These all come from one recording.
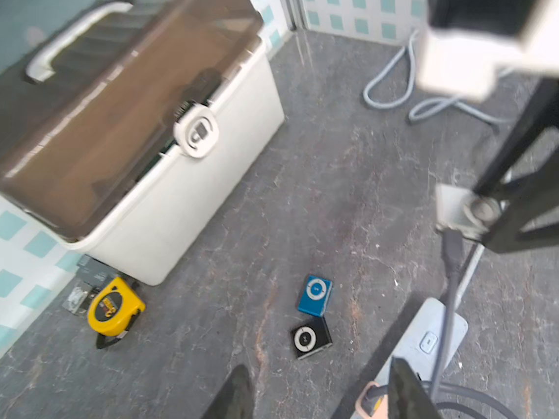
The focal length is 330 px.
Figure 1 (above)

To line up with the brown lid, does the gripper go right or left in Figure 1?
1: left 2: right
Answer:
1
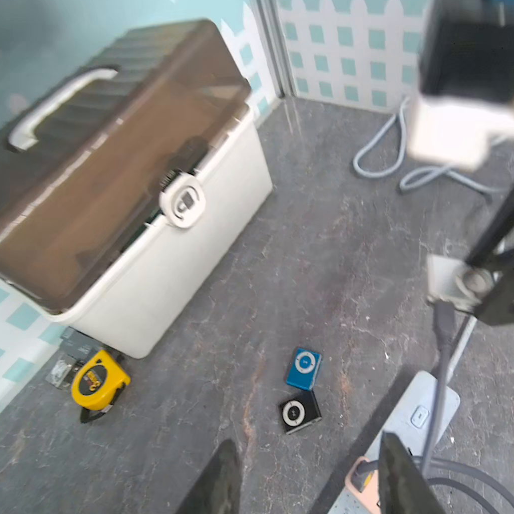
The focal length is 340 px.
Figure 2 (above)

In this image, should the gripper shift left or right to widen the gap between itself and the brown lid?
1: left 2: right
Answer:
2
